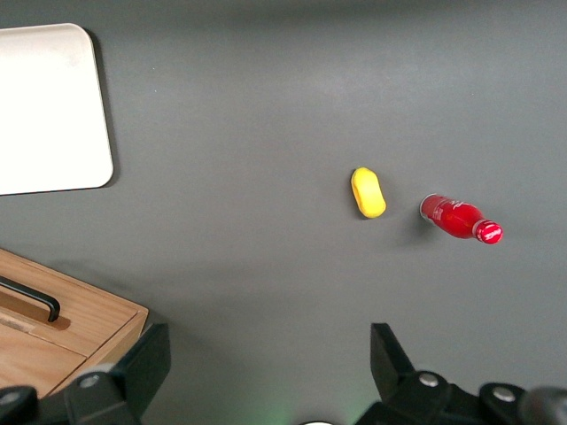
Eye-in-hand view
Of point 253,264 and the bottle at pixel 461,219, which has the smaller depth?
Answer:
the bottle at pixel 461,219
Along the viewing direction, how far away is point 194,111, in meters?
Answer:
Its depth is about 0.567 meters.
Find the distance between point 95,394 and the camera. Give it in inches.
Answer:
The camera is 3.6 inches from point 95,394.
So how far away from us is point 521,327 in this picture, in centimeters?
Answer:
Roughly 62.8 centimeters.
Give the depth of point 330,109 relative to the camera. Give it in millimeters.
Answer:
Roughly 564 millimeters.
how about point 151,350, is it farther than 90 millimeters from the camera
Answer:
Yes.
